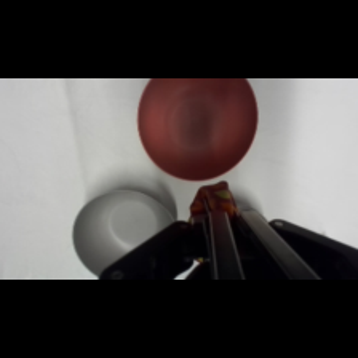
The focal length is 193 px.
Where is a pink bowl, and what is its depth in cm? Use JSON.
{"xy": [197, 128], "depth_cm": 34.0}
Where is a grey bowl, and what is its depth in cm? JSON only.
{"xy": [120, 227], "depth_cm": 37.8}
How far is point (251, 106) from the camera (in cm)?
28.7
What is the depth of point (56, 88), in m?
0.323
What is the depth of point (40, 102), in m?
0.328
